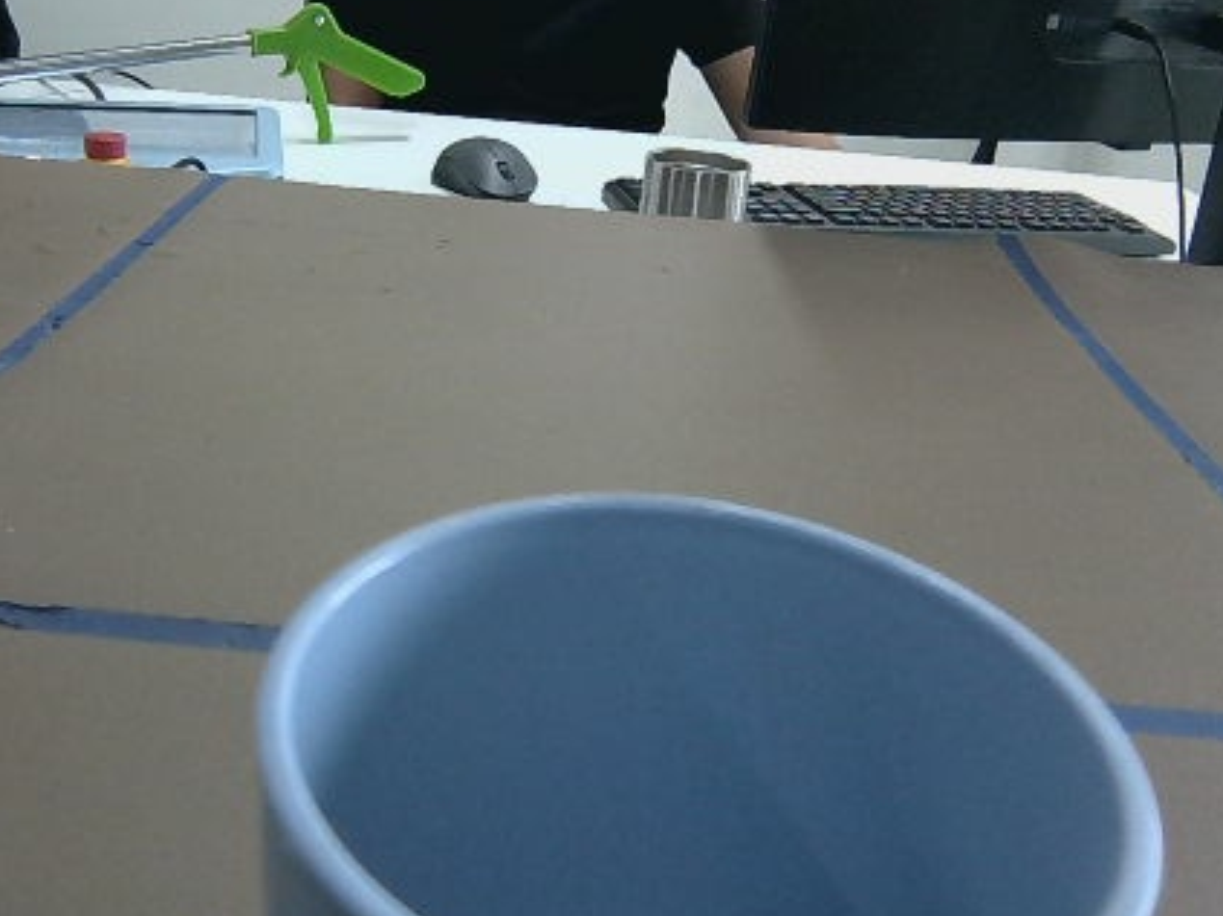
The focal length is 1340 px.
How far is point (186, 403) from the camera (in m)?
0.423
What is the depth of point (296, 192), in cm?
66.1
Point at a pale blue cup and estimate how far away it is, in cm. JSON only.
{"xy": [634, 767], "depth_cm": 16.0}
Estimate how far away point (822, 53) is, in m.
0.726
